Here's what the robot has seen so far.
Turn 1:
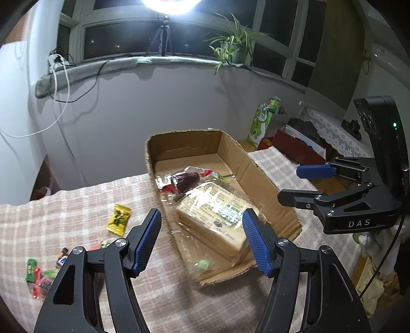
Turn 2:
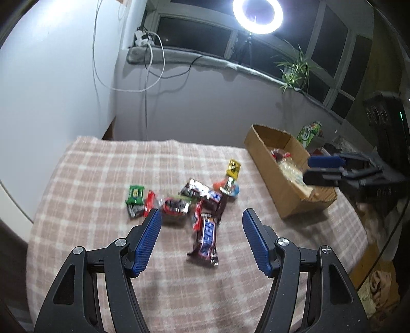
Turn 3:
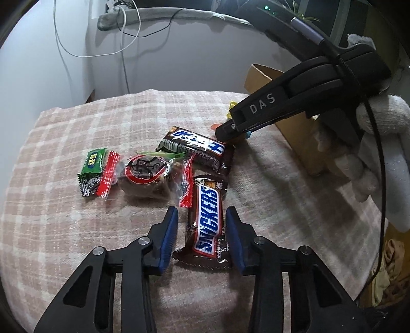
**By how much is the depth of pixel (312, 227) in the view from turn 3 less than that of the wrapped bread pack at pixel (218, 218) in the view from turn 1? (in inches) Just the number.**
2.7

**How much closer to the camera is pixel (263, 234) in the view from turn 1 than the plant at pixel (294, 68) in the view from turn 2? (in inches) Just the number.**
19.6

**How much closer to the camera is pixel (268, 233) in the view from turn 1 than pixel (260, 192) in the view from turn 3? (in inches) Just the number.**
2.6

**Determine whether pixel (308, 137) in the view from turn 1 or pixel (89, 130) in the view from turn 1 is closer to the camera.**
pixel (89, 130) in the view from turn 1

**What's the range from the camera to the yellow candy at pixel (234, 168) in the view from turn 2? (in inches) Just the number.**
12.7

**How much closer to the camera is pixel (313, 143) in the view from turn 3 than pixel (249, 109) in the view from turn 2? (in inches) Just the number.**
22.5

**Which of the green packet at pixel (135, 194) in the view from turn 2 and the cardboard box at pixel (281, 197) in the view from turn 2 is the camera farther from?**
cardboard box

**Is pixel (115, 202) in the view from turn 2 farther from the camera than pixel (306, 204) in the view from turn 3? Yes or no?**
yes

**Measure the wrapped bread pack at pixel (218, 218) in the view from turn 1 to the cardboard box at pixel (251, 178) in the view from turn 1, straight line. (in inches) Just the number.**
4.4

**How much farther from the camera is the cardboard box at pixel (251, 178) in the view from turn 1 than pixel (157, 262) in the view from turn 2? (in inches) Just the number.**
4.3

